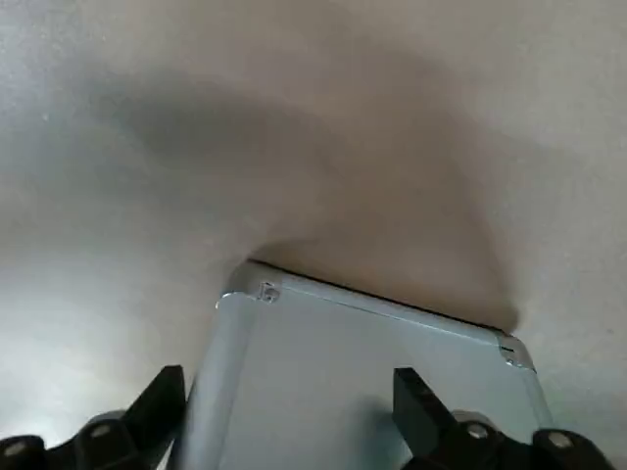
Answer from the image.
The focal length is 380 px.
What's farther from the viewpoint: the spot at <238, 183> or the spot at <243, 96>? Answer in a sentence.
Answer:
My answer is the spot at <238, 183>.
What distance is the spot at <49, 61> from the camera at? Tell me briefly.
Answer:
4.7 in, roughly.
Depth ordering question: the spot at <502, 215> in front of the spot at <503, 87> relative to the camera? True or false?
Answer:
False
Is the spot at <101, 110> out past 8.9 in from the camera? True or false?
Answer:
False
Camera distance of the spot at <240, 58>? Tell me briefly.
Answer:
Close to 4.5 in.
